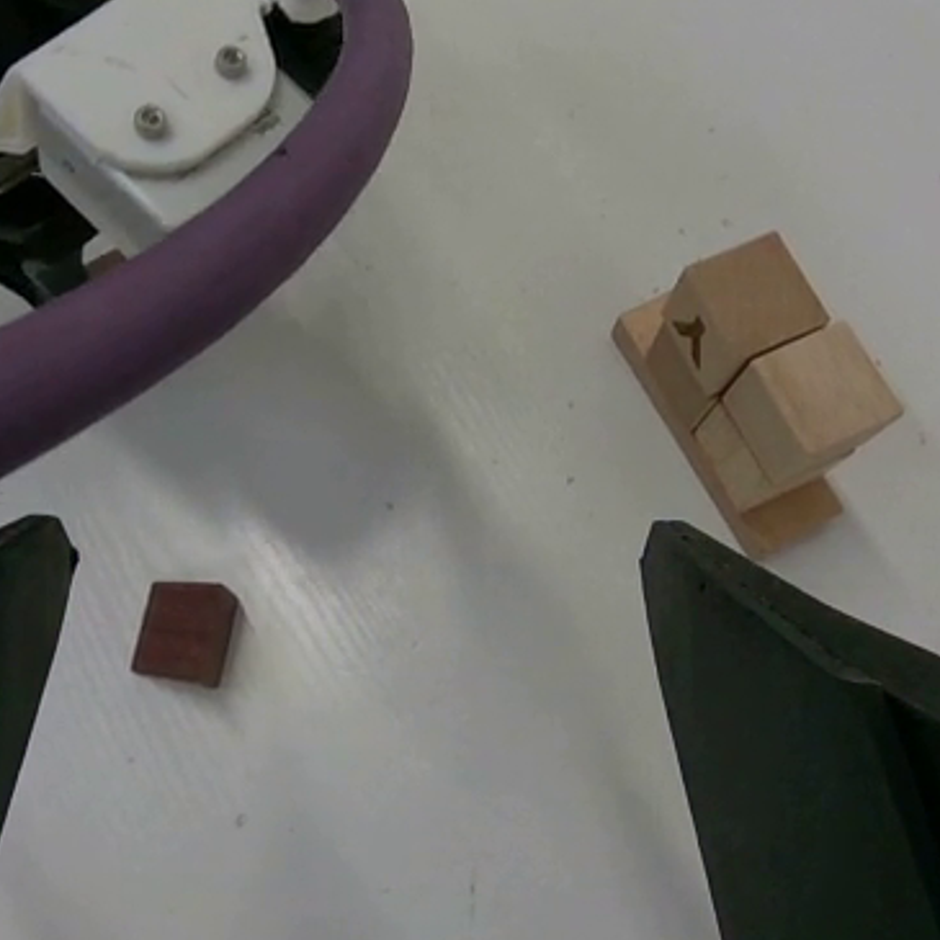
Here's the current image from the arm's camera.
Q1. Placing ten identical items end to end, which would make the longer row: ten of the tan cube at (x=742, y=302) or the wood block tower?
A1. The wood block tower

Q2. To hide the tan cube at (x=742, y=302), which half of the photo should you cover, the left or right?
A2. Right

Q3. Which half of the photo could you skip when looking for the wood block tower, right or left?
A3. Left

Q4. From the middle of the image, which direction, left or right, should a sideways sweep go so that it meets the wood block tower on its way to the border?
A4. Right

